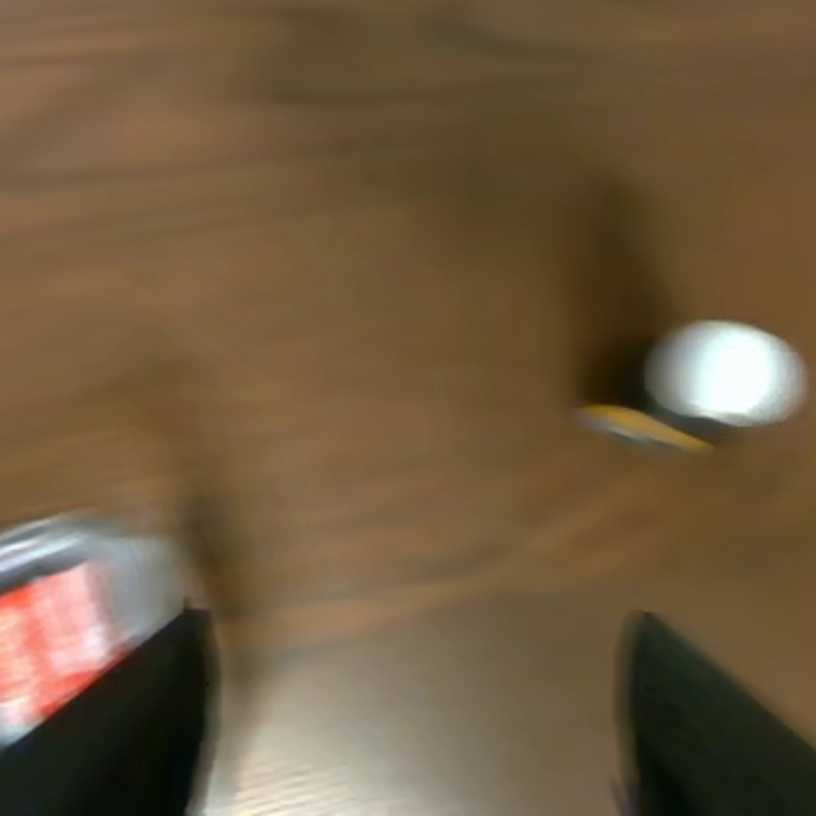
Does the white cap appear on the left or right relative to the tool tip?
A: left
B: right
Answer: B
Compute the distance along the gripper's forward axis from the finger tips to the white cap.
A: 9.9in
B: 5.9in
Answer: B
